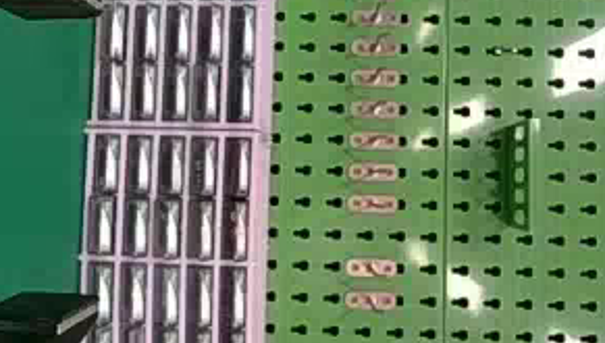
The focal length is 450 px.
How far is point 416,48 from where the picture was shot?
0.708 metres

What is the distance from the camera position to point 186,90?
0.566m

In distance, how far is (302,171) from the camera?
729 millimetres

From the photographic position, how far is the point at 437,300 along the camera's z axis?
27.37 inches

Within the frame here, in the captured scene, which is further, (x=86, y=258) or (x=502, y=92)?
(x=502, y=92)

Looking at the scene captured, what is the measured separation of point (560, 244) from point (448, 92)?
295 mm

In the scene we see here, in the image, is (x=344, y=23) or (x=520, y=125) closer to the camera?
(x=520, y=125)

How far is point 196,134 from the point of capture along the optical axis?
1.842 feet

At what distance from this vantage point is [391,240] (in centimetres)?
70.0

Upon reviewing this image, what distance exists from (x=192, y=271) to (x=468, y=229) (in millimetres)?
418

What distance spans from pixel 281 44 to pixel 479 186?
38.5 cm

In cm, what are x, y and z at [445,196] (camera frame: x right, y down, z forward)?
(22.3, 3.9, 69.9)

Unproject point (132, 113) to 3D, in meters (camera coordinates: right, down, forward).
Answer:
(-0.217, -0.074, 0.569)

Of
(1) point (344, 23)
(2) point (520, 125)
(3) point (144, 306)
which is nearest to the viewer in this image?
(3) point (144, 306)

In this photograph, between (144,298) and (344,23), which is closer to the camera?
(144,298)

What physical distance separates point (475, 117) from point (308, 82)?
0.883 ft

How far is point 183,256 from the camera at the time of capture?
22.01 inches

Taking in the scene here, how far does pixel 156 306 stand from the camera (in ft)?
1.844

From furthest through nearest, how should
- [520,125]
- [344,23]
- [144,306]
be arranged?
[344,23] > [520,125] > [144,306]

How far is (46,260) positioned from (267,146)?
1.016 ft

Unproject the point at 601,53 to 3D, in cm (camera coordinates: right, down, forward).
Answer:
(47.5, -18.8, 69.6)

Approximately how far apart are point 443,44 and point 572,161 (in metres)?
0.271

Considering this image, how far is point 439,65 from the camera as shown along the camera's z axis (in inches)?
27.78
